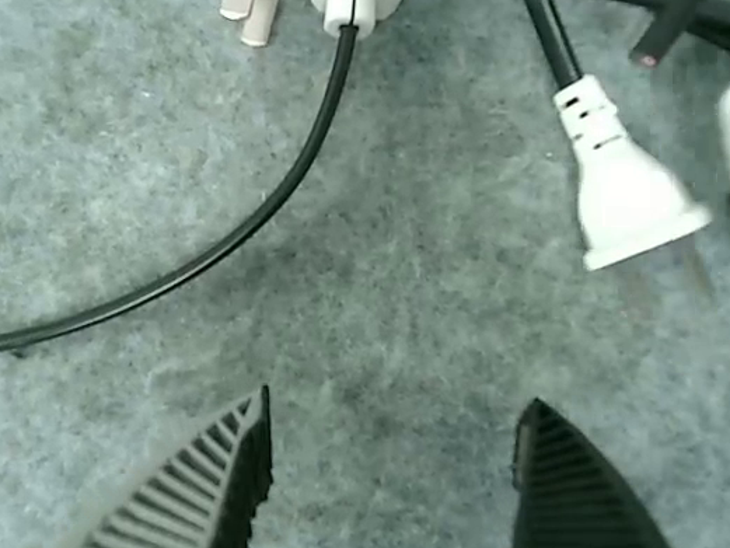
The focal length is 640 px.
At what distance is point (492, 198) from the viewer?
12.5cm

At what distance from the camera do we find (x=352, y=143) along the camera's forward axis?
12.2 cm

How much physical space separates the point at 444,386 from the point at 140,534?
0.206 ft

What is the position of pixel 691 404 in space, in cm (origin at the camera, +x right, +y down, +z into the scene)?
(6.3, 2.5, 12.8)

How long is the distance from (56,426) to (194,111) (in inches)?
2.54

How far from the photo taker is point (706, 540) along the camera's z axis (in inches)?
5.01

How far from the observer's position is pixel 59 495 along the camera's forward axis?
0.115 m

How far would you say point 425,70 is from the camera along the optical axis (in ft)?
0.408

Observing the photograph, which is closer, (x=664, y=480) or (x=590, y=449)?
(x=590, y=449)

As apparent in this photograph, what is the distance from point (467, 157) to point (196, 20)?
0.188ft

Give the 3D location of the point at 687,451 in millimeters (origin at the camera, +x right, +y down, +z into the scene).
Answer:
(62, 34, 127)

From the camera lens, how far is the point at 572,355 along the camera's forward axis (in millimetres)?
126

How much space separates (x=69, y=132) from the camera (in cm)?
11.6

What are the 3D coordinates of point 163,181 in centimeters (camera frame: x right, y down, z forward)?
(-3.8, -1.7, 11.8)

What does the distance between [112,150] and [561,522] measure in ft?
0.318

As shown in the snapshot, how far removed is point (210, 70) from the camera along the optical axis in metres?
0.119

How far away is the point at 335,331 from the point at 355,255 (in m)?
0.015

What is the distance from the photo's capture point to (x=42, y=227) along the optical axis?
0.116m

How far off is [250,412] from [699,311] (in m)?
0.089

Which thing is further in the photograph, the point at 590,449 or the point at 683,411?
the point at 683,411
